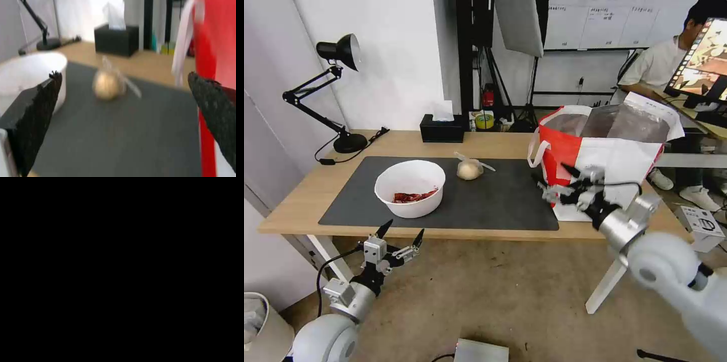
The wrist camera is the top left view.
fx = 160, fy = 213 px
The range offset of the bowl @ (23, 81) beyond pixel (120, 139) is 15.0 cm.
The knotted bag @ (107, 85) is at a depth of 47.6 cm.
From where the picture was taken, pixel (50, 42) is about 92.8 cm away.
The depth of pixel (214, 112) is 9.7 cm.
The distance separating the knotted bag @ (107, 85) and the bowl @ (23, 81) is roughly 29.7 cm.
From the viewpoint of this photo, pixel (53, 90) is 10.6 cm away.
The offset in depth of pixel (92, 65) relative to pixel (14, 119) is 63.2 cm.
